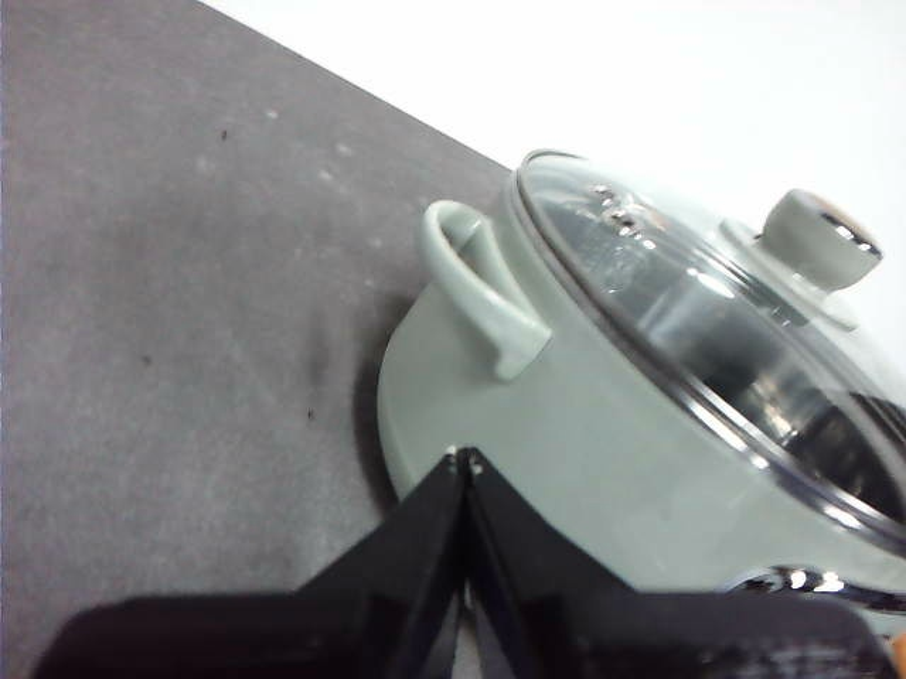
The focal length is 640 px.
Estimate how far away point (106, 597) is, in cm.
20.0
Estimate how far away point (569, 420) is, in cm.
21.1
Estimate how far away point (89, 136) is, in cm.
37.5
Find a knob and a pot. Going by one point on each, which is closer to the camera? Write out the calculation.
Knob: pixel (810, 234), depth ≈ 25.6 cm
Pot: pixel (658, 364), depth ≈ 19.4 cm
Compare the depths: 19.4 < 25.6
Closer to the camera: pot
